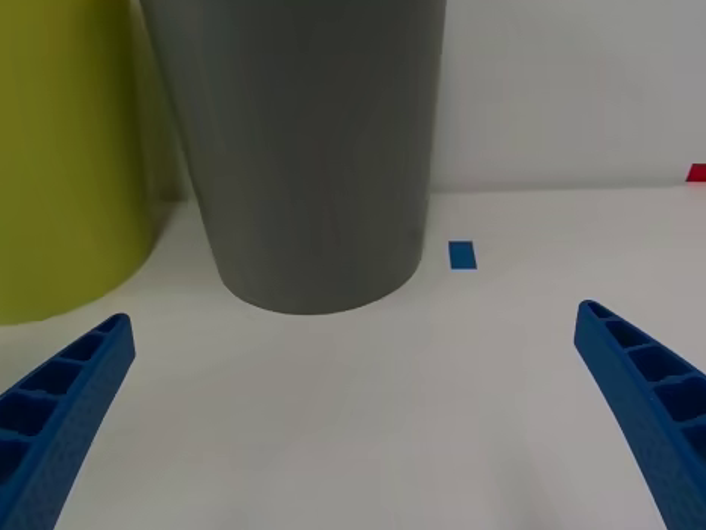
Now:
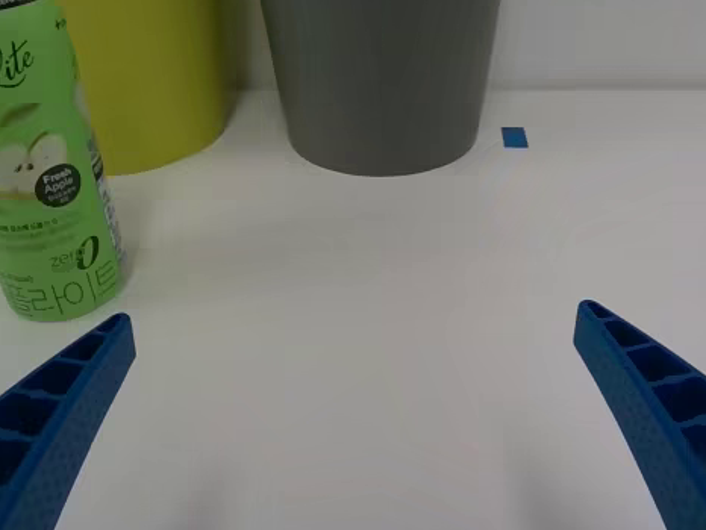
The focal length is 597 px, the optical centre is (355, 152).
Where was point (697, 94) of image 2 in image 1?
[650, 188]
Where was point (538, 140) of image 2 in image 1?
[486, 252]
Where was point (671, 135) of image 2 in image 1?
[626, 242]
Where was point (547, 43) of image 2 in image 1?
[494, 142]
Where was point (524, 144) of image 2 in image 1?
[473, 265]
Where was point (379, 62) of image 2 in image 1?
[307, 196]
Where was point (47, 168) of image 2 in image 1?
out of view
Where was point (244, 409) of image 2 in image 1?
out of view
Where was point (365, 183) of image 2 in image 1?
[301, 321]
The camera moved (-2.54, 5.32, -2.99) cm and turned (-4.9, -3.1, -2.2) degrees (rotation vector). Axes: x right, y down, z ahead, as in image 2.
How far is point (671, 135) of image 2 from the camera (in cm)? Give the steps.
In image 1: (626, 242)
Lens distortion: small
Corrected for the turn = (626, 242) rotated by (4.9, 3.1, 2.2) degrees = (660, 203)
Disparity in y = 203 − 135 = 68 px
Pixels from centre = 203 − 152 = 51 px
Depth = (focal length × move down − pixels from centre × move ahead) ÷ disparity = (597 × 5.32 − 51 × (-2.99)) ÷ 68 = (3176.04 − (-152.49)) ÷ 68 = 3328.53 ÷ 68 = 48.9 cm
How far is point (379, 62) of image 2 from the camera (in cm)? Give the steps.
In image 1: (307, 196)
Lens distortion: small
Corrected for the turn = (307, 196) rotated by (4.9, 3.1, 2.2) degrees = (339, 144)
Disparity in y = 144 − 62 = 82 px
Pixels from centre = 144 − 152 = -8 px
Depth = (focal length × move down − pixels from centre × move ahead) ÷ disparity = (597 × 5.32 − (-8) × (-2.99)) ÷ 82 = (3176.04 − 23.92) ÷ 82 = 3152.12 ÷ 82 = 38.4 cm
